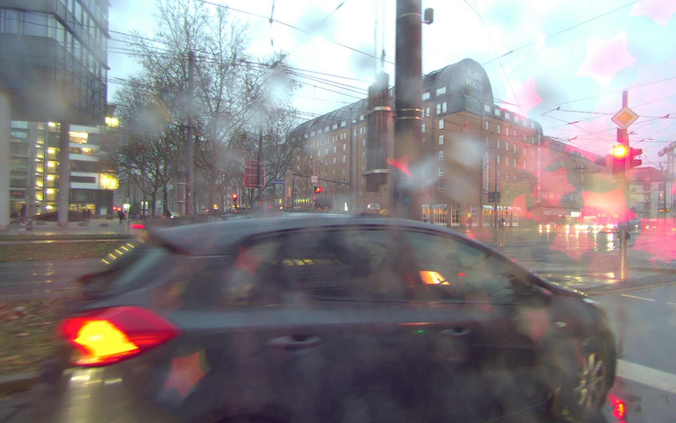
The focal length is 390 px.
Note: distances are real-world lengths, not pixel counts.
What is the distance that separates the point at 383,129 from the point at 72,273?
831 centimetres

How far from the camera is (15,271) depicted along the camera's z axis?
9.51 meters

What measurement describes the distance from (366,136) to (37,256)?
40.7 ft

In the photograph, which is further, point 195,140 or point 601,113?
point 195,140

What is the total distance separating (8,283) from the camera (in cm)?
806

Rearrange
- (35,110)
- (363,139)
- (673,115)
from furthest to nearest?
(35,110) → (673,115) → (363,139)

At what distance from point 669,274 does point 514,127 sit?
7628 centimetres

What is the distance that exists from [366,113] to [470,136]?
6718 centimetres

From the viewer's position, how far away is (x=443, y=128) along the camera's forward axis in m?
69.8

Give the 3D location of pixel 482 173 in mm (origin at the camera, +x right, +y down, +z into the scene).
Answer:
(25831, -6597, 69965)

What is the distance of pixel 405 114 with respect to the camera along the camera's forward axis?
20.0 feet

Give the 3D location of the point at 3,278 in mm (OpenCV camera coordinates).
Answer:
(-7647, 1466, 8735)

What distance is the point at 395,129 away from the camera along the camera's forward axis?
6047 millimetres

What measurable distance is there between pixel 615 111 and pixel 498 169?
2733 inches

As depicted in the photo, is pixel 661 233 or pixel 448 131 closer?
pixel 661 233

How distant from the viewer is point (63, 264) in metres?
10.7

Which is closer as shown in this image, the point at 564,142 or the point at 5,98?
the point at 564,142

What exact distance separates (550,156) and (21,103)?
39468 millimetres

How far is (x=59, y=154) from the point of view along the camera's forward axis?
1461 inches

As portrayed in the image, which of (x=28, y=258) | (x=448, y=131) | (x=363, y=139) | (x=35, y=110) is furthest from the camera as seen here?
(x=448, y=131)

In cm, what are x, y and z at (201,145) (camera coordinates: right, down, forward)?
(-1173, -546, 3298)

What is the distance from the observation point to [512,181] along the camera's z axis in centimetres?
7882

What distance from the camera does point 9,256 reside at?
485 inches
